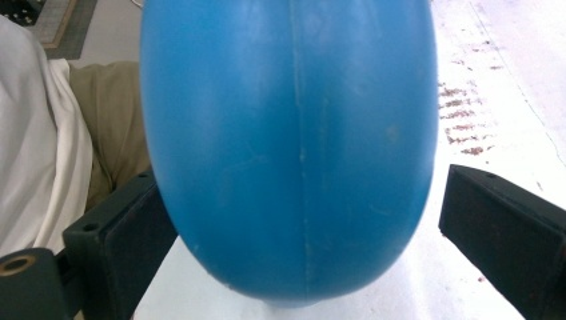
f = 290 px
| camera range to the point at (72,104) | 12.7in |
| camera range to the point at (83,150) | 12.1in |
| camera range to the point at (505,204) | 2.8in |
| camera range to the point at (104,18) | 46.6in |
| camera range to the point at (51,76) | 13.1in |
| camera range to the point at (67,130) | 11.8in |
